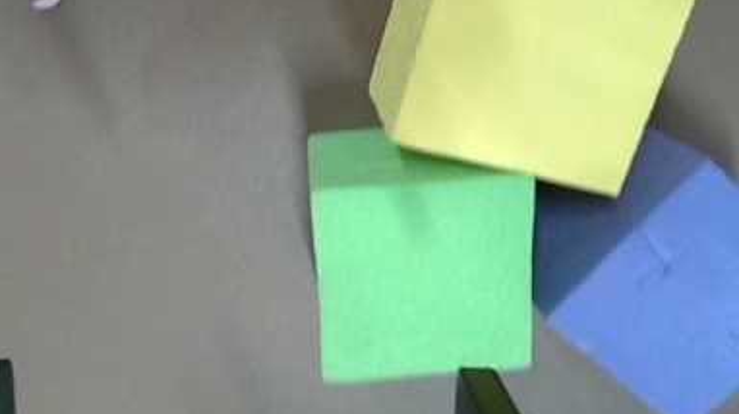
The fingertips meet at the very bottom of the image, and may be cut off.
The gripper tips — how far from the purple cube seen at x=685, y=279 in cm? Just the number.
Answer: 13.1
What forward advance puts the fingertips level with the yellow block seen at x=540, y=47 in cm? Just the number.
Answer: 3.5
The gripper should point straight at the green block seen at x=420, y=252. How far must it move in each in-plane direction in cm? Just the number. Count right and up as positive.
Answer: (4.9, 2.2)
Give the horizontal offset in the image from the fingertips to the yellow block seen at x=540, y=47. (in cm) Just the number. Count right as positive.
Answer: 7.6
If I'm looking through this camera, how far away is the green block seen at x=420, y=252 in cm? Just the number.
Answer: 20.8
